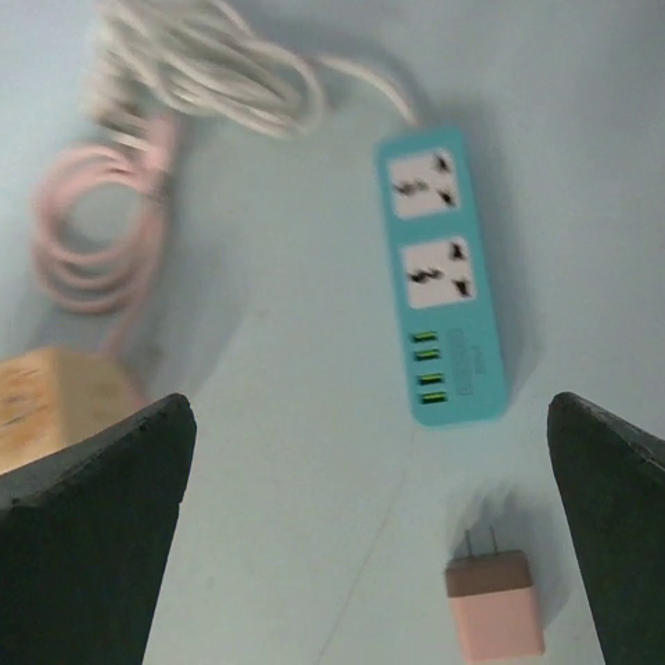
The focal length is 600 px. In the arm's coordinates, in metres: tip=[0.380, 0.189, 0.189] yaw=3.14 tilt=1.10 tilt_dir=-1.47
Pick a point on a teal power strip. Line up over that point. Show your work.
Teal power strip: at (457, 387)
Going straight down, the gripper lands at: (434, 429)
Offset right in the image ~ 0.012 m
Offset up in the image ~ 0.021 m
Image right, in the arm's axes = (cos(yaw), sin(yaw)) = (cos(3.14), sin(3.14)) = (-1.000, 0.002)
Image up, in the arm's axes = (-sin(yaw), cos(yaw)) = (-0.002, -1.000)
Move = offset right * image right + offset up * image up = 0.012 * (-1.000, 0.002) + 0.021 * (-0.002, -1.000) = (-0.012, -0.021) m
New position = tip + move = (0.380, 0.189) + (-0.012, -0.021) = (0.368, 0.168) m
Distance to move = sqrt((-0.012)**2 + (-0.021)**2) = 0.024 m
Lined up to begin with (within 0.02 m)? 0.024 >= 0.02, so no
